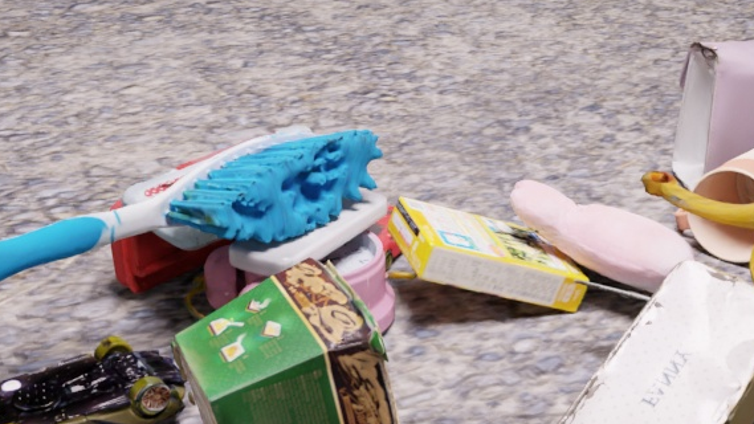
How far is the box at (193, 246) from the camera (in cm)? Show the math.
Endpoints: (117, 207), (303, 127)
Actual size ≈ 16.0 cm
Size in pixels = sqrt((303 - 117)^2 + (207 - 127)^2) = 202 px
Focal length ≈ 1220 px
Distance from the camera = focal length * actual size / size in pixels = 1220 * 16.0 / 202 = 96.6 cm
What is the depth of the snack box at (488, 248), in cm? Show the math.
Endpoints: (387, 230), (589, 281)
Actual size ≈ 15.9 cm
Size in pixels = sqrt((589 - 387)^2 + (281 - 230)^2) = 208 px
Distance from the camera = focal length * actual size / size in pixels = 1220 * 15.9 / 208 = 93.3 cm
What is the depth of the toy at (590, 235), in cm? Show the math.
Endpoints: (510, 192), (692, 259)
Actual size ≈ 15.4 cm
Size in pixels = sqrt((692 - 510)^2 + (259 - 192)^2) = 194 px
Distance from the camera = focal length * actual size / size in pixels = 1220 * 15.4 / 194 = 96.8 cm
